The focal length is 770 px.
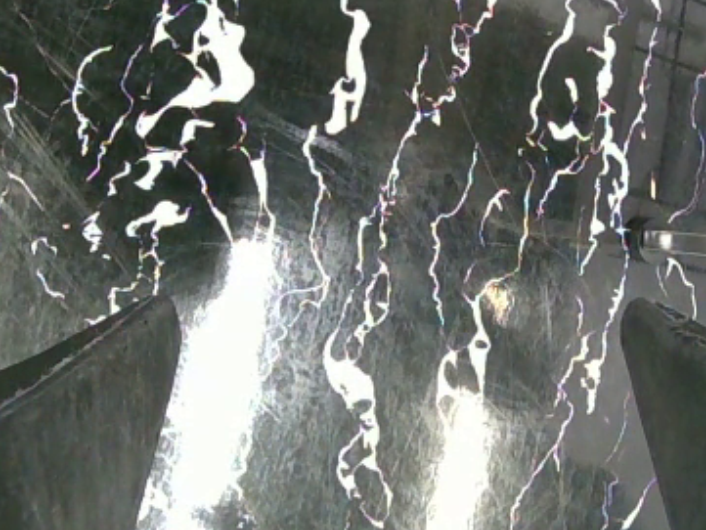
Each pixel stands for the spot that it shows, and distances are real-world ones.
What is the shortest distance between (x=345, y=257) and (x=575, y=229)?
11.7cm

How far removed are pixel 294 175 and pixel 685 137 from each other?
20.9cm

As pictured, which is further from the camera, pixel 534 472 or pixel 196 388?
pixel 534 472

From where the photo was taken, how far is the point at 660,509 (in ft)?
1.301

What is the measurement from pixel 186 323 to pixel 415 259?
0.325 ft

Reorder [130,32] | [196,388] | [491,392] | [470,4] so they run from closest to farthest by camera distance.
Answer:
[130,32]
[196,388]
[470,4]
[491,392]

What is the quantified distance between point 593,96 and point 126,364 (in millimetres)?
293

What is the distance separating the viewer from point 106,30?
28.0 cm

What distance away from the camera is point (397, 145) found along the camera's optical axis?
324mm

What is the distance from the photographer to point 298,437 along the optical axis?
0.323m

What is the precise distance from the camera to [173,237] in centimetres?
29.6

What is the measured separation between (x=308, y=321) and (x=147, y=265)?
0.222 feet

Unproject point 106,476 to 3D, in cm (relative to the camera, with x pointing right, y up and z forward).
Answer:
(-3.6, -3.1, 11.8)

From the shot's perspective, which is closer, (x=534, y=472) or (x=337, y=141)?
(x=337, y=141)

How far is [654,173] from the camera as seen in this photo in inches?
14.67

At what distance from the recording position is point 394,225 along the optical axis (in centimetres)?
32.7

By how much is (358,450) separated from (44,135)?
177 millimetres

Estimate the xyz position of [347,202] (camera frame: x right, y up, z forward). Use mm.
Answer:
(-2, 26, 318)

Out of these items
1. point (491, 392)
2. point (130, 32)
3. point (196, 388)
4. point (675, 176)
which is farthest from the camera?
point (675, 176)

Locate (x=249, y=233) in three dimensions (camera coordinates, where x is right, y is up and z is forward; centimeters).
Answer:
(-4.1, 1.3, 30.6)

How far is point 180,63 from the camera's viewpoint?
290 mm

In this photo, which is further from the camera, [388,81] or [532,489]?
[532,489]

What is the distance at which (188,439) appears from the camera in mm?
307
